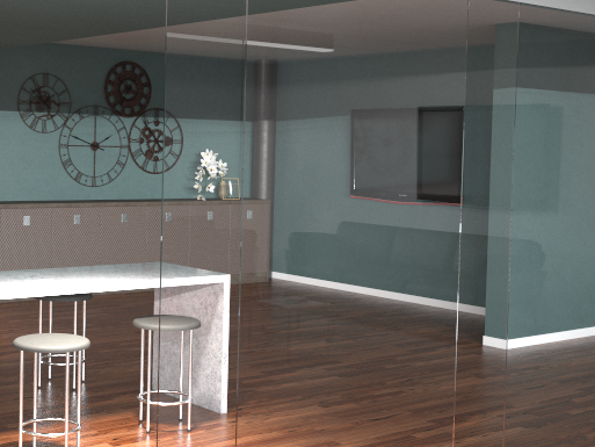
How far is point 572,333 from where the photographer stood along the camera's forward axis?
164 inches

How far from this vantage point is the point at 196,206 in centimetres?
288

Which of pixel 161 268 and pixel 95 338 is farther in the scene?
pixel 95 338

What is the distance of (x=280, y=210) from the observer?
3083 millimetres

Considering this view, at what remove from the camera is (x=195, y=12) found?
9.29 feet

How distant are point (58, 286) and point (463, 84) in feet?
6.60

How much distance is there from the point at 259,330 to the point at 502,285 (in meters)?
1.16

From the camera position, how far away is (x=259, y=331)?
306 centimetres

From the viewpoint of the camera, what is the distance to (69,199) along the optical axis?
917cm

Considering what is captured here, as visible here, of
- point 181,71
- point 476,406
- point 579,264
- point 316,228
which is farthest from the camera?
point 579,264

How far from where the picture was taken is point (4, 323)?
743cm

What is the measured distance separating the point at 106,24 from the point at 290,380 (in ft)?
11.1

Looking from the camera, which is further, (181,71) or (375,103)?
(375,103)

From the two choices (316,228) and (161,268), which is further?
(316,228)

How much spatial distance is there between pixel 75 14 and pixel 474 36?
2.61 m

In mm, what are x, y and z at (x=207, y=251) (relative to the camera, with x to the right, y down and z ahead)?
(-258, 79, 2922)

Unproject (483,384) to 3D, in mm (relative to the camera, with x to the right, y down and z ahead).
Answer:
(660, 577, 3798)

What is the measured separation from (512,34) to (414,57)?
1.73 ft

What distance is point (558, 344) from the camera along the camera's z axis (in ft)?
13.4

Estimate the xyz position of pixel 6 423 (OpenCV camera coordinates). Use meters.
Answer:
(-1.38, 0.95, 4.81)

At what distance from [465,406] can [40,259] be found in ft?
18.3

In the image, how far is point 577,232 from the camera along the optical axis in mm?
4127

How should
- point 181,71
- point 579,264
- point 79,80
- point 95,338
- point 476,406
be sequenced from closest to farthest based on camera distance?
point 181,71, point 476,406, point 579,264, point 95,338, point 79,80
